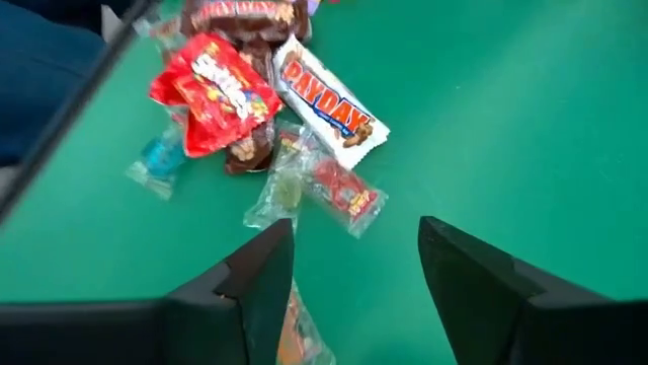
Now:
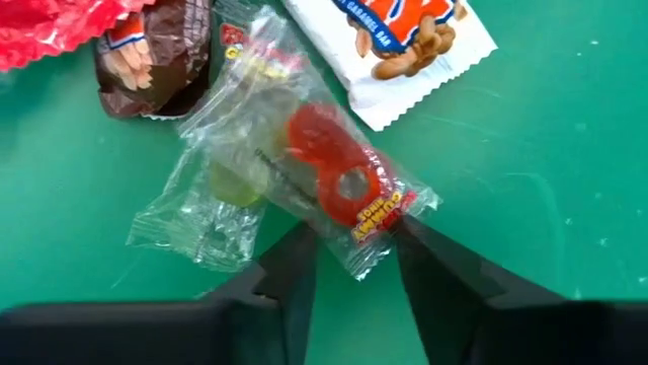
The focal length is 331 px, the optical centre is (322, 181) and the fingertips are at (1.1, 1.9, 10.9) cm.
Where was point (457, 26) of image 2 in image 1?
[372, 125]
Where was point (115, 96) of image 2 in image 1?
[232, 165]
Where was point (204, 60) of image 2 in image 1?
[273, 146]
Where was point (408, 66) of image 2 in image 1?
[357, 141]
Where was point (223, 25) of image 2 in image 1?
[279, 132]
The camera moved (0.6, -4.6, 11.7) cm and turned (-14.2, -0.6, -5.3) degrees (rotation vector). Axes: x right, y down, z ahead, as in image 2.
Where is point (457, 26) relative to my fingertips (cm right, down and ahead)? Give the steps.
Match in image 1: (372, 125)
Lens distortion: small
With the camera's turn undone = (372, 125) rotated by (14.2, 0.6, 5.3) degrees = (389, 41)
Disparity in x = 389 - 457 = -68 px
Pixels from centre = 389 - 322 = 67 px
Depth = (focal length * move right - pixels from centre * move ahead) / disparity = (331 * 0.6 - 67 * 11.7) / (-68) = (198.6 - 783.9) / (-68) = -585.3 / (-68) = 8.6 cm
Right of the camera = (x - centre x) * depth / focal length = (457 - 322) * 8.6 / 331 = 3.5 cm
Down from the camera = (y - centre y) * depth / focal length = (26 - 181) * 8.6 / 331 = -4.0 cm
From the fingertips = (right, down, depth) - fingertips = (3.5, -4.0, 8.6) - (1.1, 1.9, 10.9) = (2.4, -5.9, -2.3) cm
Would closing now pinch that exact spot? no
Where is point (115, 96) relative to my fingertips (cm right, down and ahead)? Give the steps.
Match in image 1: (232, 165)
Lens distortion: small
With the camera's turn undone = (232, 165) rotated by (14.2, 0.6, 5.3) degrees = (237, 72)
Disparity in x = 237 - 115 = 122 px
Pixels from centre = 237 - 322 = -85 px
Depth = (focal length * move right - pixels from centre * move ahead) / disparity = (331 * 0.6 - (-85) * 11.7) / 122 = (198.6 - (-994.5)) / 122 = 1193.1 / 122 = 9.8 cm
Right of the camera = (x - centre x) * depth / focal length = (115 - 322) * 9.8 / 331 = -6.1 cm
Down from the camera = (y - centre y) * depth / focal length = (96 - 181) * 9.8 / 331 = -2.5 cm
From the fingertips = (right, down, depth) - fingertips = (-6.1, -2.5, 9.8) - (1.1, 1.9, 10.9) = (-7.2, -4.4, -1.1) cm
Would closing now pinch that exact spot? no
